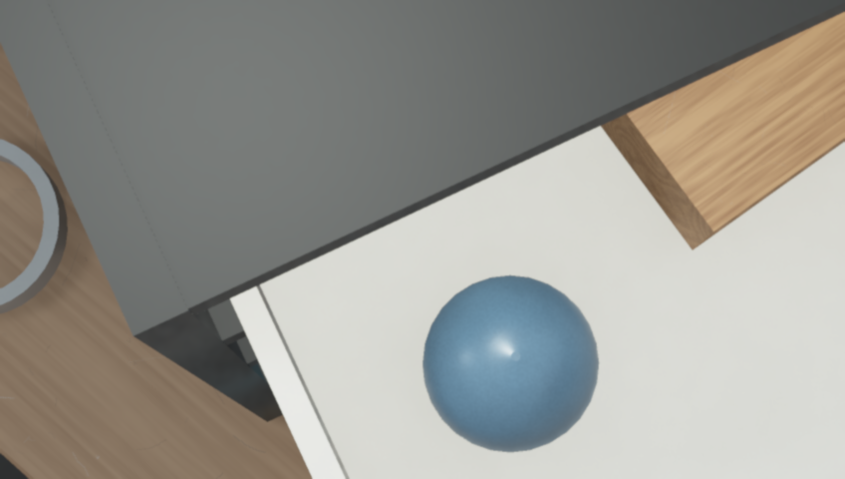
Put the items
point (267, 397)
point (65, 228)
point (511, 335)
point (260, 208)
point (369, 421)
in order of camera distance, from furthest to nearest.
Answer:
point (65, 228) > point (267, 397) > point (369, 421) > point (511, 335) > point (260, 208)

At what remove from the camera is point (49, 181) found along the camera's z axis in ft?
3.014

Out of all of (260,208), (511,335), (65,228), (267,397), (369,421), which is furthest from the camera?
(65,228)

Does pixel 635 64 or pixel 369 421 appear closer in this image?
pixel 635 64

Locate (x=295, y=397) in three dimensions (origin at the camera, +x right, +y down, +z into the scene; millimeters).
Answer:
(-35, 44, 498)

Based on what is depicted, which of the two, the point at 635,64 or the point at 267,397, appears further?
the point at 267,397

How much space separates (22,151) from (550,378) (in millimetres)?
487

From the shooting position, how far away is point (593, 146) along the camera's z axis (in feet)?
1.857

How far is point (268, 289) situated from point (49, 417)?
1.316 feet

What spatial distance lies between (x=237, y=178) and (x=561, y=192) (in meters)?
0.127

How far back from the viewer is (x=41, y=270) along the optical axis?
0.912 metres

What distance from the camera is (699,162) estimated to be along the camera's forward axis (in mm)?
525

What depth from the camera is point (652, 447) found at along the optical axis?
1.811ft

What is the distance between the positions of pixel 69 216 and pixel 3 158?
0.147 feet

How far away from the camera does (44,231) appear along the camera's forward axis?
0.915m

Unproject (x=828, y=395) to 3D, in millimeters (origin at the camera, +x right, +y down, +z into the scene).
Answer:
(125, 48, 555)

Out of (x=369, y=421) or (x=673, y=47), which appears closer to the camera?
(x=673, y=47)

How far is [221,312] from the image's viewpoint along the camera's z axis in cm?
56.0

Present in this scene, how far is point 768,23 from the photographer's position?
1.586ft

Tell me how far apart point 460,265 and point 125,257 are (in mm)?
126

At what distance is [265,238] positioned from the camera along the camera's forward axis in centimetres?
47.4

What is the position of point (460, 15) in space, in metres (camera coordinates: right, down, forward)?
(0.010, -0.060, 0.483)

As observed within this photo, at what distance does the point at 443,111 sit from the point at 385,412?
0.379 ft
